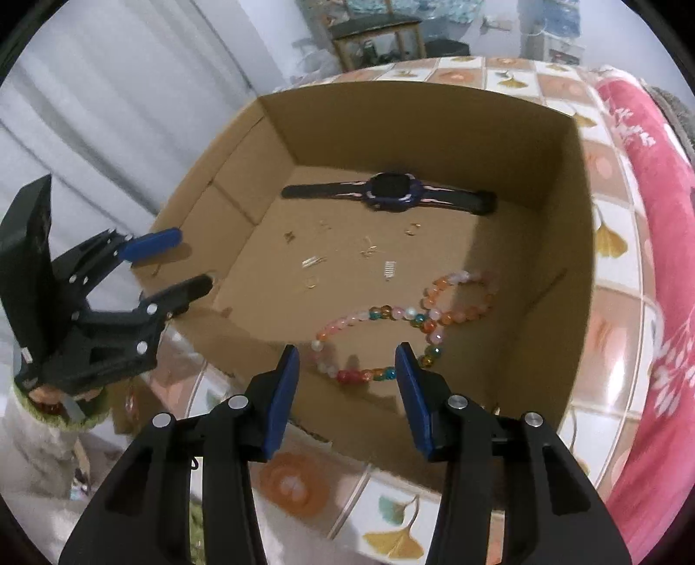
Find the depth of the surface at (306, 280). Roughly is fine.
Approx. 25 cm
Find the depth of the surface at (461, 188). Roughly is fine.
Approx. 24 cm
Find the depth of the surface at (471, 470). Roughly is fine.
Approx. 5 cm
